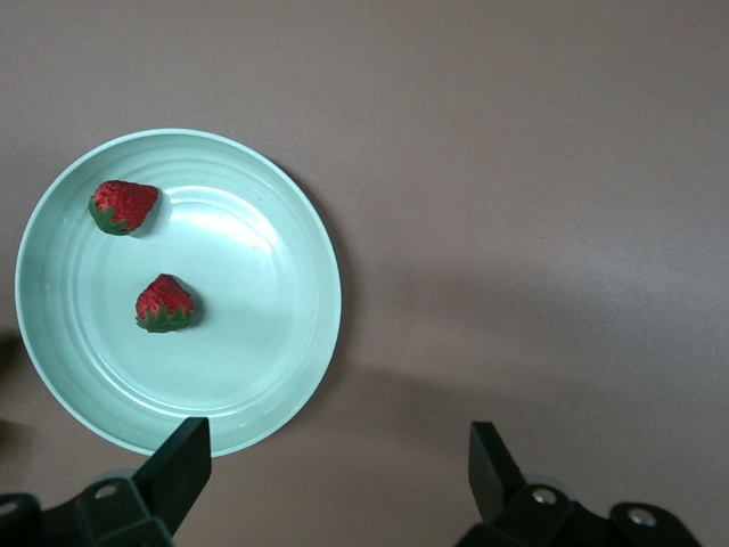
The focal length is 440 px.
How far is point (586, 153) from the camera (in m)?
0.27
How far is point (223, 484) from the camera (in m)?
0.30
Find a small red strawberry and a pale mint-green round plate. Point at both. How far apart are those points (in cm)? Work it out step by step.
Small red strawberry: at (120, 204), depth ≈ 25.4 cm
Pale mint-green round plate: at (231, 227), depth ≈ 27.8 cm
Gap across the image ≈ 5.9 cm
Depth gap = 27.8 - 25.4 = 2.4 cm
Distance = √(gap across the image² + depth gap²) = √(5.9² + 2.4²) = 6.4 cm
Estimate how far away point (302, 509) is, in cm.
29.5
